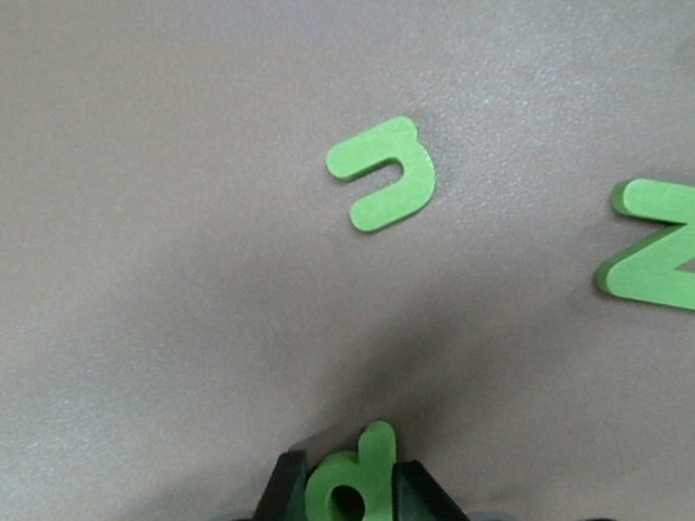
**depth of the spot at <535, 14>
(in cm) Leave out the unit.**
14.1

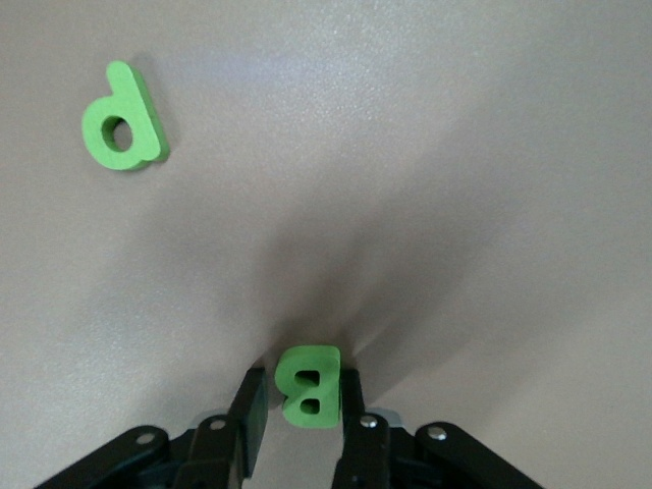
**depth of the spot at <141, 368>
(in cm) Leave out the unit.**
15.5

